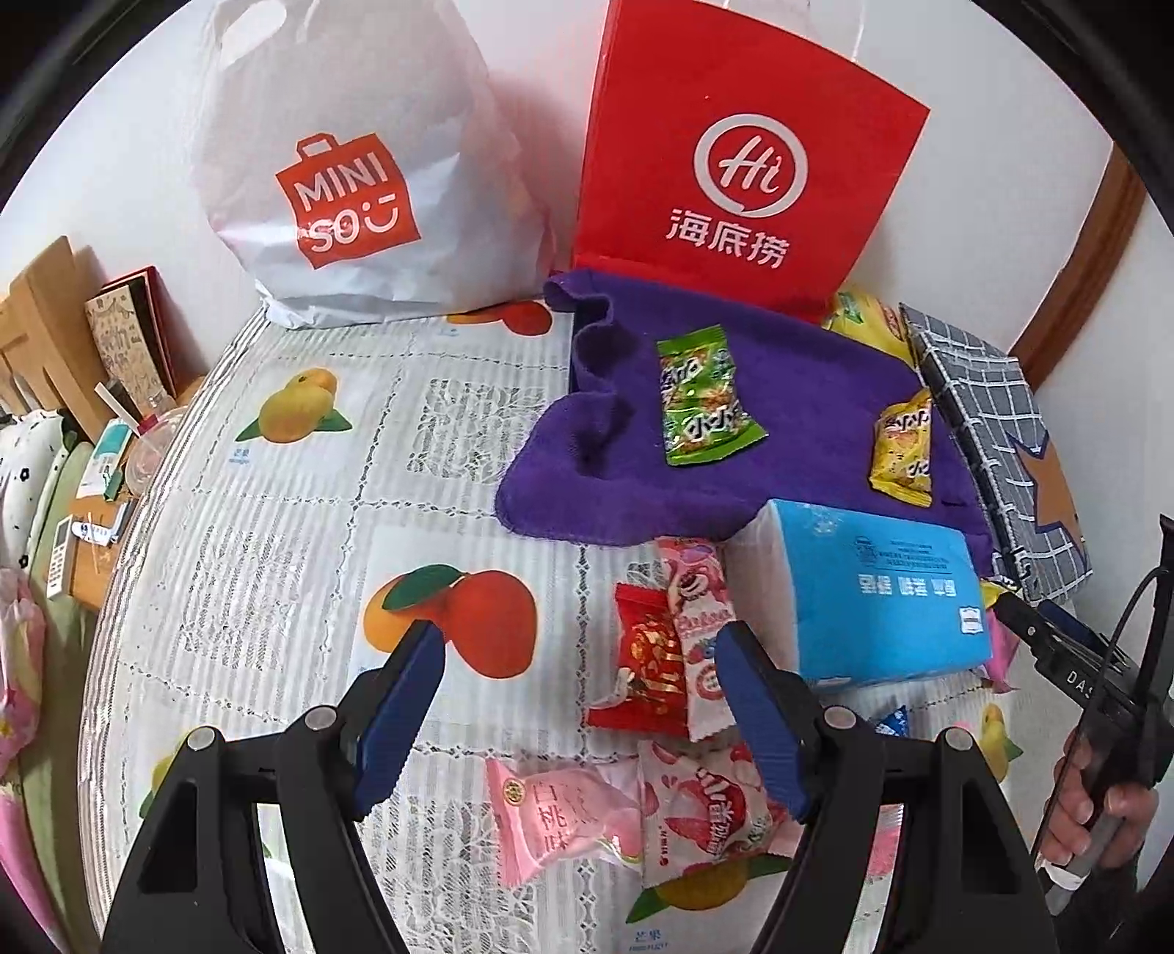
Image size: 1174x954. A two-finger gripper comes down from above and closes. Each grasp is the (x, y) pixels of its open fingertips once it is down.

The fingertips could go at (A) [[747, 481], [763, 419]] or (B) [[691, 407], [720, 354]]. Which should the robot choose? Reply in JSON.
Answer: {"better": "B", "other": "slips"}

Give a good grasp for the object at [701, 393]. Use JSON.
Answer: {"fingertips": [[653, 346], [753, 381]]}

